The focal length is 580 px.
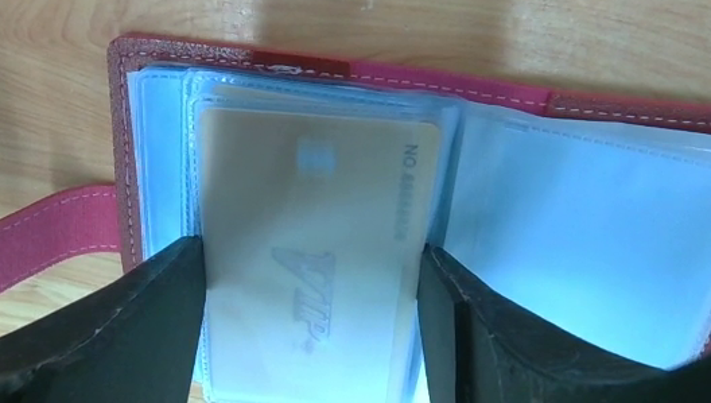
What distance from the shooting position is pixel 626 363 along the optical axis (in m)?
0.076

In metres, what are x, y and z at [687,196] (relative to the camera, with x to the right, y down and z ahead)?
(0.072, -0.001, 0.128)

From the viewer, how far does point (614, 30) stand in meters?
0.124

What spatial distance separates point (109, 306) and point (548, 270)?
9.7 centimetres

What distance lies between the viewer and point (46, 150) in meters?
0.150

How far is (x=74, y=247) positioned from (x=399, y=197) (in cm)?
8.8

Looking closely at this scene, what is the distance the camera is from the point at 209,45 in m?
0.133

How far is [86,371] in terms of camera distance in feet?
0.252

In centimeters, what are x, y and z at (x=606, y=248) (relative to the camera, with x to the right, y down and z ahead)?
(5.7, 1.1, 13.4)

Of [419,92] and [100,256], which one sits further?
[100,256]

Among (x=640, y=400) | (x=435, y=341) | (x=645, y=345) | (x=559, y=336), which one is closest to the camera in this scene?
(x=640, y=400)

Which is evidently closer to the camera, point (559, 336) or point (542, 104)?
point (559, 336)

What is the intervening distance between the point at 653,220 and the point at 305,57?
8.6cm

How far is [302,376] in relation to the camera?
0.162 metres

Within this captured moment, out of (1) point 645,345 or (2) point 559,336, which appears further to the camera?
(1) point 645,345

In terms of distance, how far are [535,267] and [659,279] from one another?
0.028 metres

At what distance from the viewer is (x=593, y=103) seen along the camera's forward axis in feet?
0.428

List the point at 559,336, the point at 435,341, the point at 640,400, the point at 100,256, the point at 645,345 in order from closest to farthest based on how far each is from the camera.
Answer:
1. the point at 640,400
2. the point at 559,336
3. the point at 435,341
4. the point at 645,345
5. the point at 100,256

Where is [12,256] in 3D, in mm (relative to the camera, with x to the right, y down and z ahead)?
(-84, 13, 138)

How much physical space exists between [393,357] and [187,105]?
0.084m

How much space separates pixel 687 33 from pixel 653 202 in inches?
1.44

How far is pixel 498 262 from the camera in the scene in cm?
14.0

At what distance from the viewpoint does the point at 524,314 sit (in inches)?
3.83
